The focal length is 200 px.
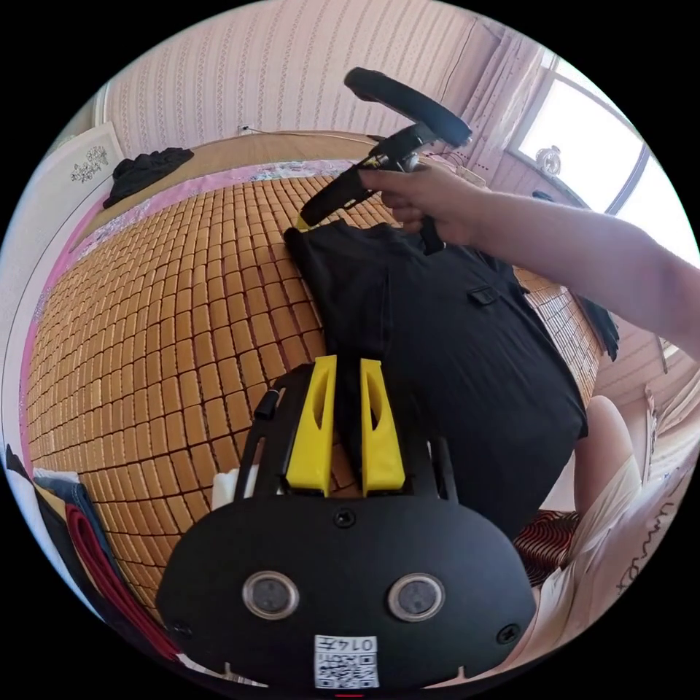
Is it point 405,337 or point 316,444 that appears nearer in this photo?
point 316,444

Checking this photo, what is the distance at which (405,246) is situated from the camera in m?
0.337

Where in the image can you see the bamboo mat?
(160,306)

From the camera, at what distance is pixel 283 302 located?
246 millimetres

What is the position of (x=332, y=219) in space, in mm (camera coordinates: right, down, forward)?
(-42, -273, 349)

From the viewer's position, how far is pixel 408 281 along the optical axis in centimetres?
30.7

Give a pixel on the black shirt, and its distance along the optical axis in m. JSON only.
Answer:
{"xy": [444, 343], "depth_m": 0.270}

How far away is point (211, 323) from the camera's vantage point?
21.7 cm

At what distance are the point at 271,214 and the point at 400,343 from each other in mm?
350

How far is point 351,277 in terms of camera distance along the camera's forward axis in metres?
0.282

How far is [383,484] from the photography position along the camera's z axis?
0.060 metres

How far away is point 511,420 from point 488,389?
6.3cm

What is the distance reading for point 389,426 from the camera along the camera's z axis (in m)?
0.079

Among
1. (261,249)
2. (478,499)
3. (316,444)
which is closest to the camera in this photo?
(316,444)

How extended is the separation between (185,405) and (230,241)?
27.1 centimetres

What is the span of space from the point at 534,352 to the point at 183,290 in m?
0.616

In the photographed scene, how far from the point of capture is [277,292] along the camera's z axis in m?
0.251

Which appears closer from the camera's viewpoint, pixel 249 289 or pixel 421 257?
pixel 249 289

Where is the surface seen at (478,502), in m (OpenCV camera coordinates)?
(0.157, 0.182, 0.189)
